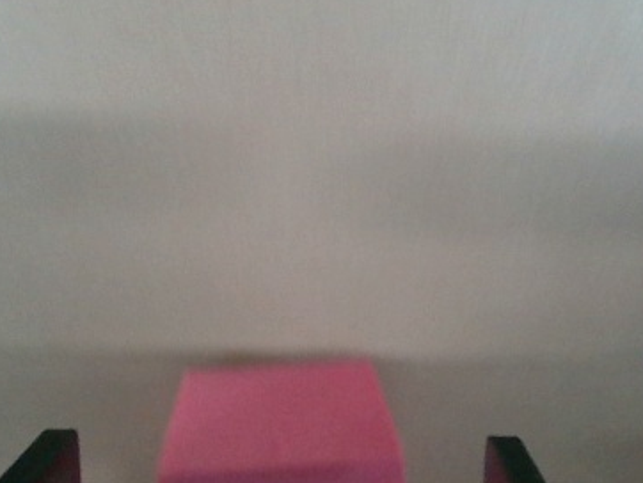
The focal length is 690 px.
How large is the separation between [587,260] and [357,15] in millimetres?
106

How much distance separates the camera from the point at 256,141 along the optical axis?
20.5 cm

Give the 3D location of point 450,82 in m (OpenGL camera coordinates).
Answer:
(0.039, 0.048, -0.204)

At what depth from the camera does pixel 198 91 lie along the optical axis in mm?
201

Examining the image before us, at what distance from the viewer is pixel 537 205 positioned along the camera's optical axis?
8.46 inches

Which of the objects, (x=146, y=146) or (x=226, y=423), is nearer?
(x=226, y=423)

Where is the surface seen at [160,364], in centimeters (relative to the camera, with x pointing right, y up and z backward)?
(-5.1, -3.9, -22.0)

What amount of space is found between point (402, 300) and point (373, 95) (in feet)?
0.214

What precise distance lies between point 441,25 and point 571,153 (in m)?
0.057

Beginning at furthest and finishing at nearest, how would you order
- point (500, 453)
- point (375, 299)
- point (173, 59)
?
point (375, 299) → point (173, 59) → point (500, 453)

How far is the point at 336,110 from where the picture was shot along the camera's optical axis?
0.670 feet

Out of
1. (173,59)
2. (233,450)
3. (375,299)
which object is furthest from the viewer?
(375,299)

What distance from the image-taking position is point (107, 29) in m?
0.195

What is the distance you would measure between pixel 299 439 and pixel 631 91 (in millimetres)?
143

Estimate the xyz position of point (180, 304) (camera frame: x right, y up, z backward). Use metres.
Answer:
(-0.044, -0.019, -0.215)

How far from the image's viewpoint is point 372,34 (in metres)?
0.200

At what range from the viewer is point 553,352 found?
22.7 cm

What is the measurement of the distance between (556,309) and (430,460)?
0.215 feet

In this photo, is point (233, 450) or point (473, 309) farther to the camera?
point (473, 309)

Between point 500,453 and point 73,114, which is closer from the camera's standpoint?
point 500,453

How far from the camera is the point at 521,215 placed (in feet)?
0.707

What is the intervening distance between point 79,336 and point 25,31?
93 mm

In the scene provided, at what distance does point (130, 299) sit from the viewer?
8.43 inches
